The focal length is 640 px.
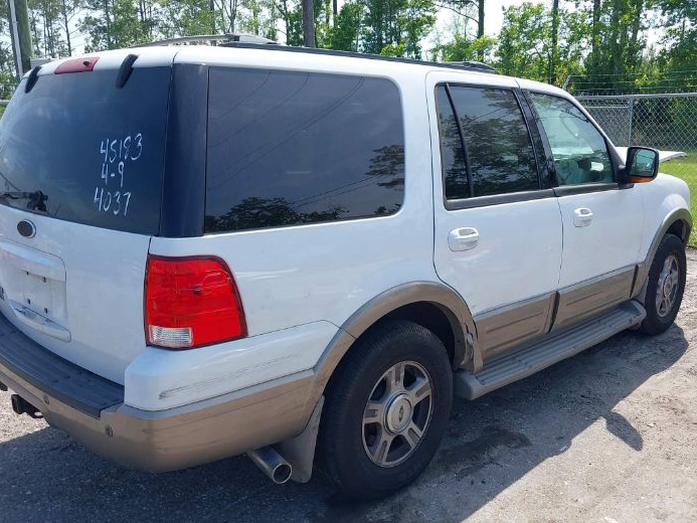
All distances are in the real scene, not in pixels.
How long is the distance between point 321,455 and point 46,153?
5.91 ft

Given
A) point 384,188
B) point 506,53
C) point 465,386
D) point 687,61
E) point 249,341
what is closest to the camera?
point 249,341

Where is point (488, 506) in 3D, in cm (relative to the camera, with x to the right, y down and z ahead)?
(67, 118, 307)

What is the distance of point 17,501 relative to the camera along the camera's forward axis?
3.14 m

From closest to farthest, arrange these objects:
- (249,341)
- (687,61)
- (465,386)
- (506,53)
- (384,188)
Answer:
(249,341)
(384,188)
(465,386)
(506,53)
(687,61)

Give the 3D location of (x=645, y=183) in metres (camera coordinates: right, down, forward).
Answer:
(2.21, -0.58, 4.79)

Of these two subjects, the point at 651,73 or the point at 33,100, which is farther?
the point at 651,73

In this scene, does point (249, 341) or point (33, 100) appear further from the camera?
point (33, 100)

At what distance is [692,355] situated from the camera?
499 centimetres

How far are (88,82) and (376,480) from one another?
85.7 inches

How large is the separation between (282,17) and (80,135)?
3889cm

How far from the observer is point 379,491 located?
302cm

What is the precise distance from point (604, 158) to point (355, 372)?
2.70 metres

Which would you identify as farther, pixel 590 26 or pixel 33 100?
pixel 590 26

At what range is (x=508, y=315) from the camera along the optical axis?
3617 millimetres

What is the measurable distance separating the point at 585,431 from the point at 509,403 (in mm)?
542

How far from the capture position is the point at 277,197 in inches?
99.7

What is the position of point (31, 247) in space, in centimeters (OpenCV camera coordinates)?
(-138, -6, 284)

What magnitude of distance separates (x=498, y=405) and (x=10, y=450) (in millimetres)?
2930

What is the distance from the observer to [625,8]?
106 feet

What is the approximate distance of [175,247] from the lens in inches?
89.2

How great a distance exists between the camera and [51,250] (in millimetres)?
2704

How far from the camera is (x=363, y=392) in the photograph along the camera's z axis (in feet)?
9.36
